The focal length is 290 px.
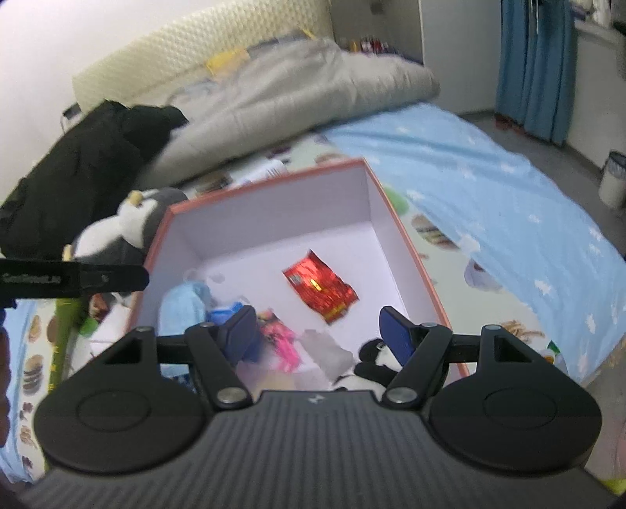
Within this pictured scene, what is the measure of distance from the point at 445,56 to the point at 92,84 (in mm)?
2349

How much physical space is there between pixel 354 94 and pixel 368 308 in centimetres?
60.2

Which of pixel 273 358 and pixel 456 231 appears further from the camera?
pixel 456 231

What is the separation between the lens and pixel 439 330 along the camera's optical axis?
0.301 feet

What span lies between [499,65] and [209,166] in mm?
2140

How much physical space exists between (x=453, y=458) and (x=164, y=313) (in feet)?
1.15

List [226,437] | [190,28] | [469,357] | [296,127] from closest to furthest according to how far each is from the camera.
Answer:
[226,437]
[469,357]
[296,127]
[190,28]

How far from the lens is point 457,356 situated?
85 millimetres

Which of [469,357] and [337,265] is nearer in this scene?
[469,357]

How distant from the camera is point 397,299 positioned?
356 mm

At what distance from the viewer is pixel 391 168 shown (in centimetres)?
56.1

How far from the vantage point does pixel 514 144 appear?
155.9cm

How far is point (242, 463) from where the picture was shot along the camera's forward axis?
3.6cm

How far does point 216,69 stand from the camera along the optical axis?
4.257ft

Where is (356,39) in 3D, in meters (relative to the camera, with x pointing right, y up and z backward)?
(0.266, 1.402, -1.627)

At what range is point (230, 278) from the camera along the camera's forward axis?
439 millimetres

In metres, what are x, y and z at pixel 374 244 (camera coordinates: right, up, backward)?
(0.085, -0.001, -0.431)

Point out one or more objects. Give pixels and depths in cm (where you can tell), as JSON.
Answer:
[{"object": "small black-and-white plush", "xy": [372, 366], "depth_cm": 29.5}, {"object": "red foil packet", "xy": [319, 287], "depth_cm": 37.1}, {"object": "bed", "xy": [489, 168], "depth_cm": 50.6}, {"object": "open box", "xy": [415, 250]}]
